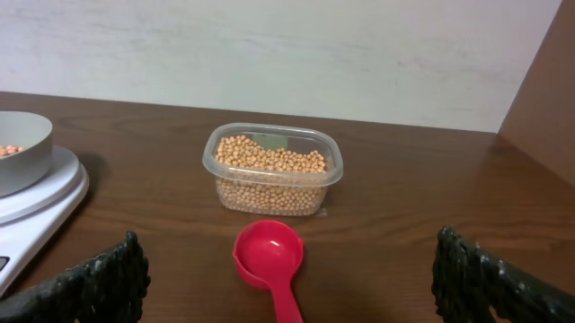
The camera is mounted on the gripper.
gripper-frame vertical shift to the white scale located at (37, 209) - down 9.1cm
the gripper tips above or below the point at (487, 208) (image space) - below
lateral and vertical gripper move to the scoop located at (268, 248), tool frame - left 1.7cm; down 12.8cm
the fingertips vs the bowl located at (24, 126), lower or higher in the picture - lower
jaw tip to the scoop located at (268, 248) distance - 20.1cm
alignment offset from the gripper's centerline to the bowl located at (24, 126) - left 29.4cm; down 3.0cm
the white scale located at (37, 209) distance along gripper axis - 16.5cm
